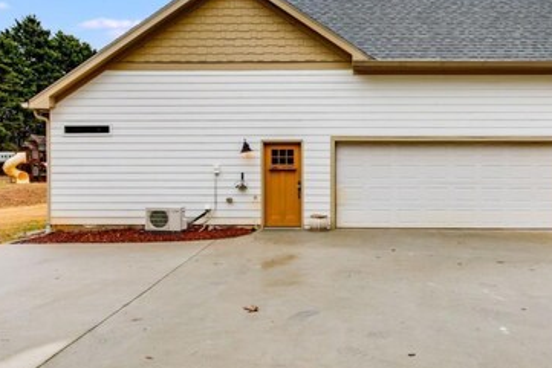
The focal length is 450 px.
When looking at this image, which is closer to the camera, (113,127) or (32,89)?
(113,127)

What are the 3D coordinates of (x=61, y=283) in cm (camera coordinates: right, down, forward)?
(-268, 125, 610)

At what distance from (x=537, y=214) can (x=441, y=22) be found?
5.08 m

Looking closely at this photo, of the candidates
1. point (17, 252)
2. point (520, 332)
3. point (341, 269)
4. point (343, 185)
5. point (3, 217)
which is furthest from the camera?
point (3, 217)

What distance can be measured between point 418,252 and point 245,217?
13.4ft

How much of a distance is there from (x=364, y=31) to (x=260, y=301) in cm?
770

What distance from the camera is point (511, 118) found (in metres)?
9.21

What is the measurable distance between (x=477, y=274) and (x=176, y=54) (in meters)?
7.64

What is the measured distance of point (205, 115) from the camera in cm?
1008

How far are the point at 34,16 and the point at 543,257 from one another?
35821 millimetres

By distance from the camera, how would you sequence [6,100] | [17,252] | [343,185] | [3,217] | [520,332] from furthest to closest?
1. [6,100]
2. [3,217]
3. [343,185]
4. [17,252]
5. [520,332]

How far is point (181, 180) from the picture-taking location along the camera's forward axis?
1023 cm

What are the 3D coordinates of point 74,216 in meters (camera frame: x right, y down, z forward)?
(-4.38, 0.68, 10.49)

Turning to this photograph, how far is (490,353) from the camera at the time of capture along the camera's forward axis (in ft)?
11.3

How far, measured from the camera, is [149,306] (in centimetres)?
497

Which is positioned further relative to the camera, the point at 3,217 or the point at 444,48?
the point at 3,217

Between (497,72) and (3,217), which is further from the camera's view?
(3,217)

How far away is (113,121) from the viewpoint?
1026cm

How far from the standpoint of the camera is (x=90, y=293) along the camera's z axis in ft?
18.2

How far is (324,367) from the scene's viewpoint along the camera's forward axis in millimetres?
3313

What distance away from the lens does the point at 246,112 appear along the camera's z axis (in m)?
9.97

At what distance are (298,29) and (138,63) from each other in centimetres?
361

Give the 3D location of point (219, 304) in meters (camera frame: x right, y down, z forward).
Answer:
(-0.58, 1.28, 4.94)
